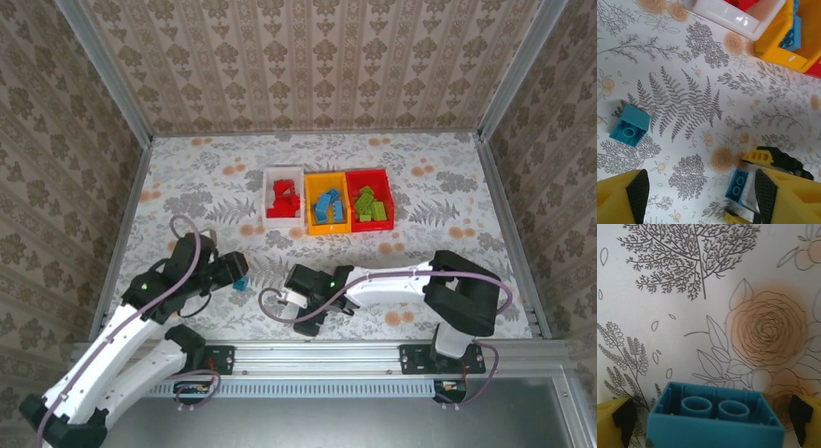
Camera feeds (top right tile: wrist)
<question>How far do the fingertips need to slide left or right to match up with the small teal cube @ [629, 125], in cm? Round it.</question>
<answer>Left: 8cm</answer>
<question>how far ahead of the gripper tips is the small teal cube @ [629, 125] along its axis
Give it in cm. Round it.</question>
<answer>Approx. 11cm</answer>
